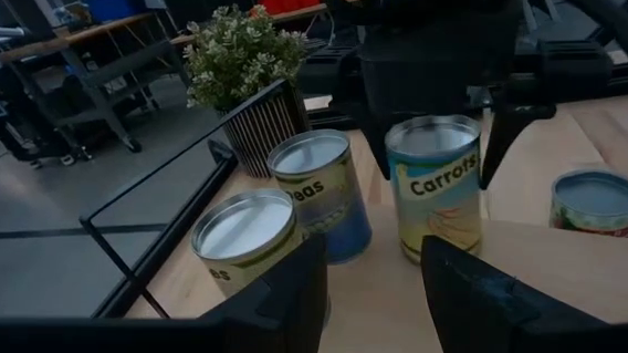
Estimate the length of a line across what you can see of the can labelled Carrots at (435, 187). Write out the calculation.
Physical size: about 5.9 cm
Edge pixels: (394, 193), (477, 182)
Apparent size = sqrt((477 - 394)^2 + (193 - 182)^2) = 84 px
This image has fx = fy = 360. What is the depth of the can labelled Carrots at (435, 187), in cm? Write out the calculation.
Depth = focal length * physical size / apparent size = 360 * 5.9 / 84 = 25.3 cm
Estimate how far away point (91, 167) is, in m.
3.094
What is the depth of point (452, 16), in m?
0.155
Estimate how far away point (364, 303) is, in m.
0.278
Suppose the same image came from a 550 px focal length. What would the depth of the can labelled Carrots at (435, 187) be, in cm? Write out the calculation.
Depth = focal length * physical size / apparent size = 550 * 5.9 / 84 = 38.6 cm
